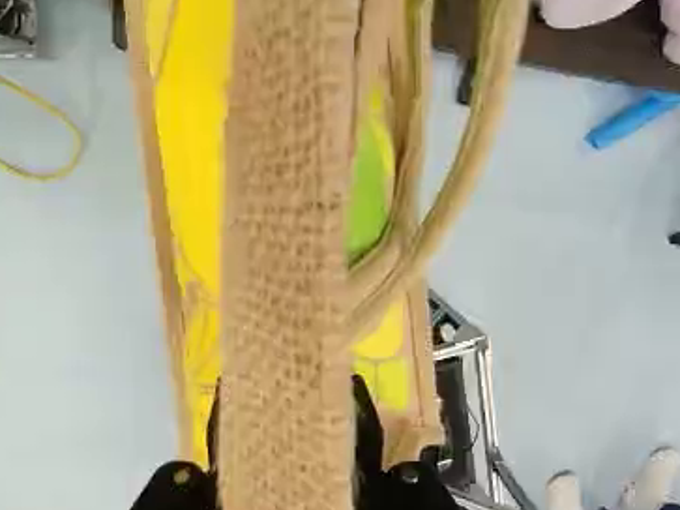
Find the real distance, not the image one, between pixel (66, 480) and pixel (75, 405). (Unit: feet)
Answer:
Roughly 1.0 ft
What depth does the camera see pixel (525, 304) at? (Unit: feet)
Answer:
Roughly 4.8 ft
Pixel (649, 308) is how far from pixel (246, 374)? (Unit: feet)
Answer:
Roughly 5.9 ft
depth check: pixel (75, 405) beyond pixel (649, 308)? True or false?
Answer:
False
Please determine whether pixel (66, 480) is closer to the camera than pixel (246, 374). True or false?
Answer:
False
